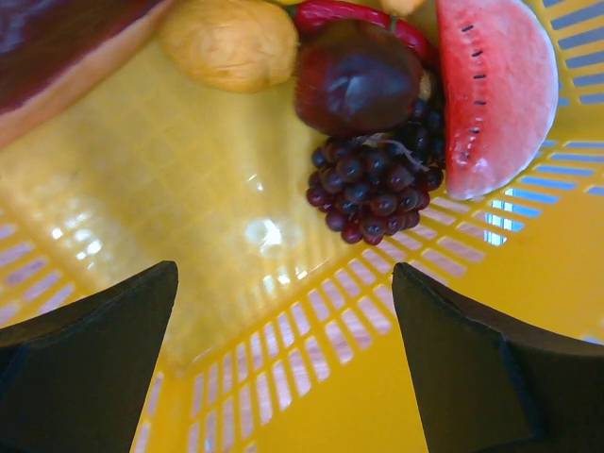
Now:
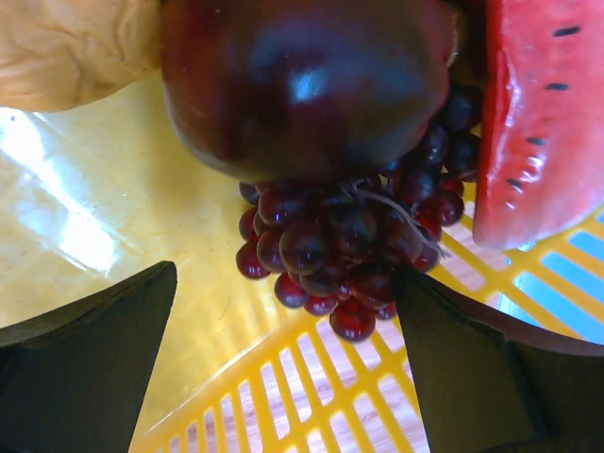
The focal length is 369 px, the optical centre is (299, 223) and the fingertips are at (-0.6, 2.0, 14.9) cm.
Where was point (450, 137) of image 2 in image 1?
[430, 134]
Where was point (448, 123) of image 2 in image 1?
[428, 125]
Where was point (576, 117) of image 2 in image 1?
[492, 118]
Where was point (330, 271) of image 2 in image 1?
[361, 187]
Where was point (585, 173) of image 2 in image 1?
[505, 151]
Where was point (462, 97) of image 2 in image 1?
[435, 112]
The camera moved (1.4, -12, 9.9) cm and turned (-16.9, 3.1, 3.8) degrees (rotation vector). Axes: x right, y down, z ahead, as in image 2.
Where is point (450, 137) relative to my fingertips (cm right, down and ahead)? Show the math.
Same point in image 1: (430, 134)
Lens distortion: small
Corrected for the turn = (430, 134) rotated by (16.9, -3.1, -3.8) degrees = (412, 0)
Shift in y = 0 - 137 = -137 px
Pixels from centre = 0 - 223 = -223 px
Depth = (focal length · move down - pixels from centre · move ahead) / shift = (369 · (-12) - (-223) · 9.9) / (-137) = (-4428 - (-2207.7)) / (-137) = -2220.3 / (-137) = 16.2 cm
Right of the camera = (x - centre x) · depth / focal length = (450 - 299) · 16.2 / 369 = 6.6 cm
Down from the camera = (y - centre y) · depth / focal length = (137 - 223) · 16.2 / 369 = -3.8 cm
Offset = (right, down, depth) - fingertips = (6.6, -3.8, 16.2) - (-0.6, 2.0, 14.9) = (7.2, -5.8, 1.3) cm
Is that point where the fingertips would close? no
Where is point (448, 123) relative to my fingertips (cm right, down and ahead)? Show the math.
Same point in image 1: (428, 125)
Lens distortion: small
Corrected for the turn = (428, 125) rotated by (16.9, -3.1, -3.8) degrees = (411, -12)
Shift in y = -12 - 123 = -135 px
Pixels from centre = -12 - 223 = -235 px
Depth = (focal length · move down - pixels from centre · move ahead) / shift = (369 · (-12) - (-235) · 9.9) / (-135) = (-4428 - (-2326.5)) / (-135) = -2101.5 / (-135) = 15.6 cm
Right of the camera = (x - centre x) · depth / focal length = (448 - 299) · 15.6 / 369 = 6.3 cm
Down from the camera = (y - centre y) · depth / focal length = (123 - 223) · 15.6 / 369 = -4.2 cm
Offset = (right, down, depth) - fingertips = (6.3, -4.2, 15.6) - (-0.6, 2.0, 14.9) = (6.9, -6.2, 0.7) cm
Is that point where the fingertips would close? no
